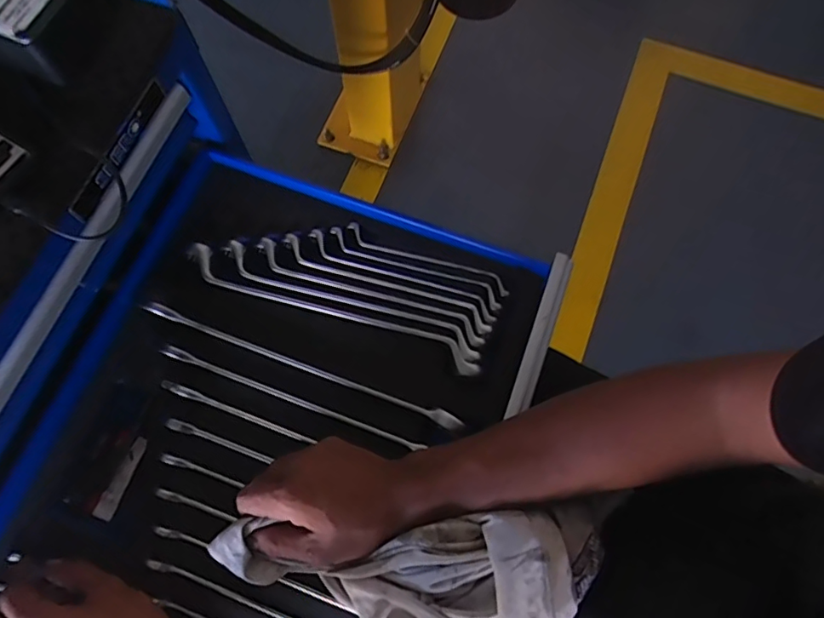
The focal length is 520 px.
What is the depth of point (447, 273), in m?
0.529
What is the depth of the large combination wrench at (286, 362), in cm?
49.6
